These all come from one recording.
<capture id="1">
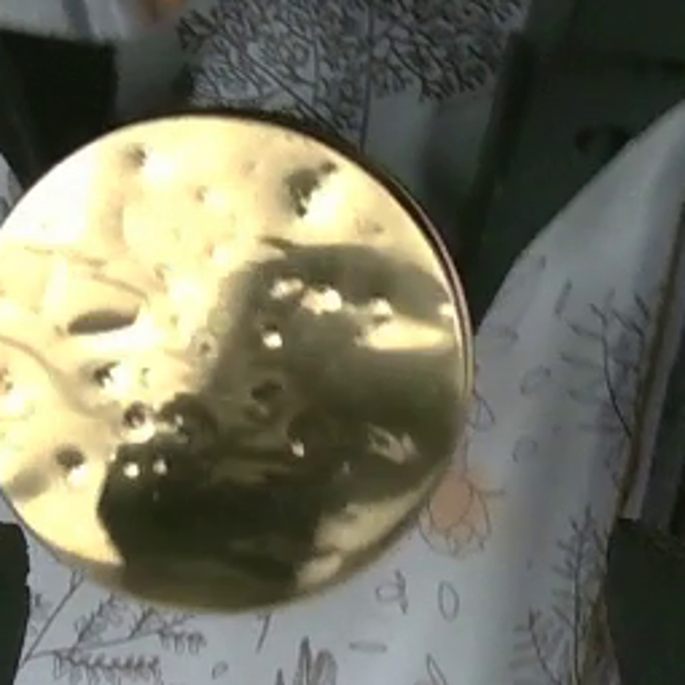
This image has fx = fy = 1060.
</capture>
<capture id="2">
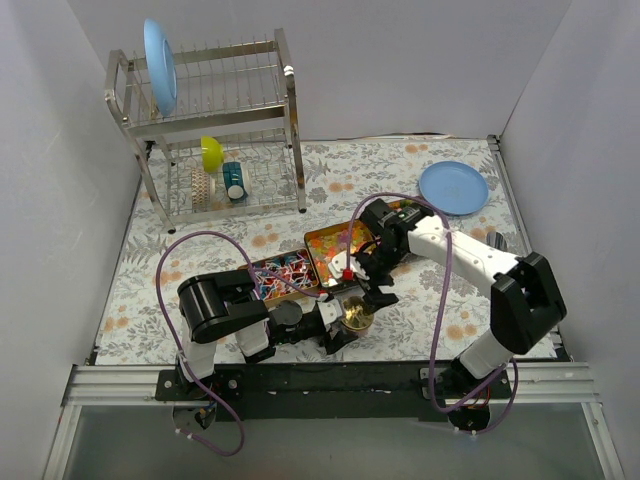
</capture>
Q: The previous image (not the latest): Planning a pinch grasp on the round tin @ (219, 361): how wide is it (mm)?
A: 80 millimeters.
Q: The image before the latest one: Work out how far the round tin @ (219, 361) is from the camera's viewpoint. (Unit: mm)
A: 168 millimeters.
